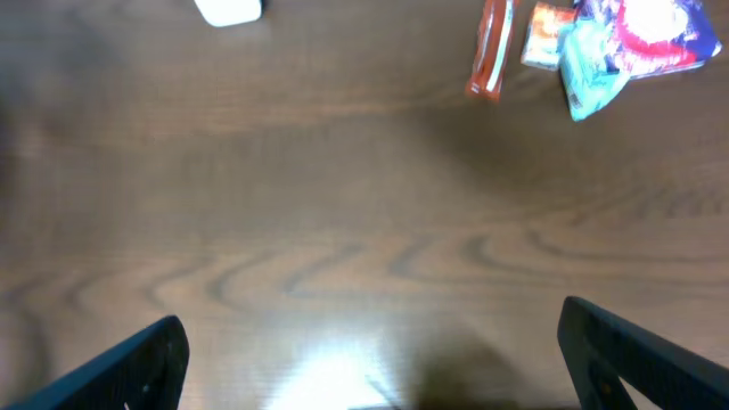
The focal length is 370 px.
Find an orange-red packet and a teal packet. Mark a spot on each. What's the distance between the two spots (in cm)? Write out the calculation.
Orange-red packet: pixel (497, 18), depth ≈ 49.8 cm
Teal packet: pixel (594, 79), depth ≈ 42.9 cm
Offset in the image plane ≈ 13.7 cm
Depth offset = 49.8 - 42.9 = 6.9 cm
Total distance = sqrt(offset in the image plane^2 + depth offset^2) = sqrt(13.7^2 + 6.9^2) = 15.3 cm
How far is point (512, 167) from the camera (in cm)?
47.2
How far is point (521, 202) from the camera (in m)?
0.460
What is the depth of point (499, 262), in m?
0.446
